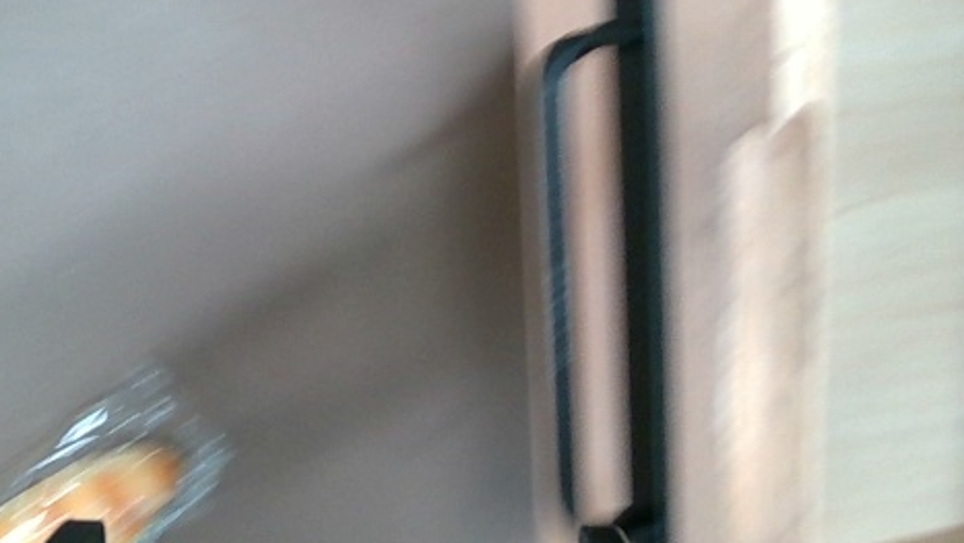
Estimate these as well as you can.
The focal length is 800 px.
How far are the fingers' ends from the wrapped snack near column 40, row 508?
[1] 166 mm
[2] 332 mm
[3] 665 mm
[2]
What's the along-axis gap between the gripper tips and the handle near column 636, row 271?
[1] 99 mm
[2] 150 mm
[3] 66 mm
[1]
How far left/right must the TCP travel to sit in line with the handle near column 636, row 271?
[1] 90 mm right
[2] 90 mm left
[1]
What's the image-vertical offset of the handle near column 636, row 271 from the gripper's line in the wrist camera?
[1] 26 mm up
[2] 26 mm down
[1]
